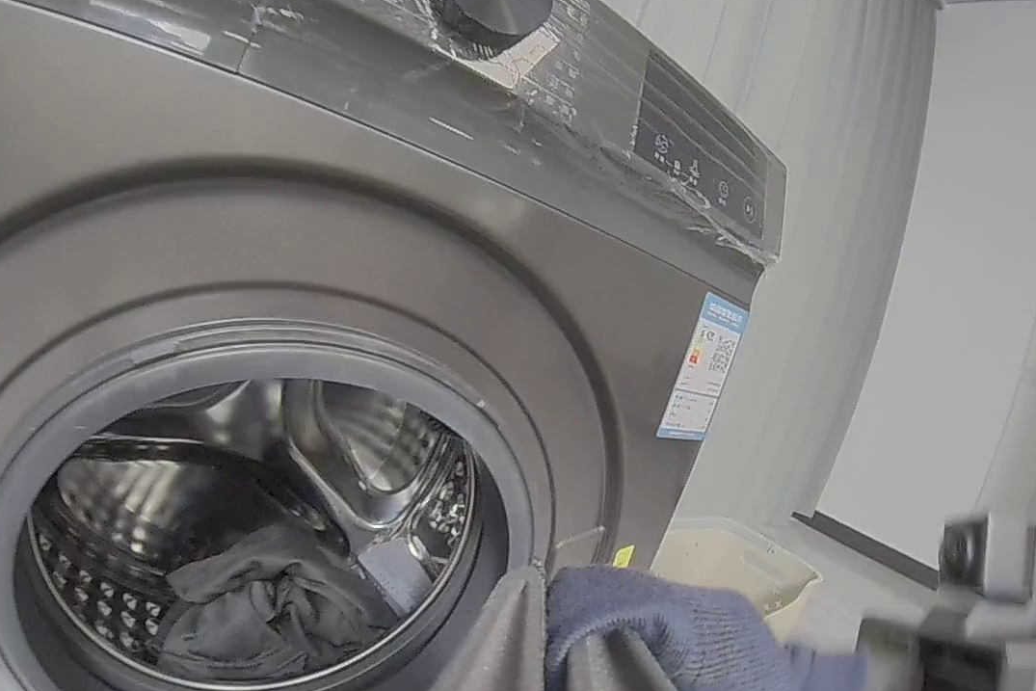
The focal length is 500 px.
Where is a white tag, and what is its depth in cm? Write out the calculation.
Position in the image: (707, 360)
Edges: (678, 439), (729, 302)
Span in pixels = √((729 - 678)² + (439 - 302)²) = 146 px
Actual span ≈ 11.1 cm
Depth = focal length × actual span / span in pixels = 500 × 11.1 / 146 = 38.0 cm
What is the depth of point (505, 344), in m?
0.265
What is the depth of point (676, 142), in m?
0.288
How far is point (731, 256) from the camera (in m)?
0.351
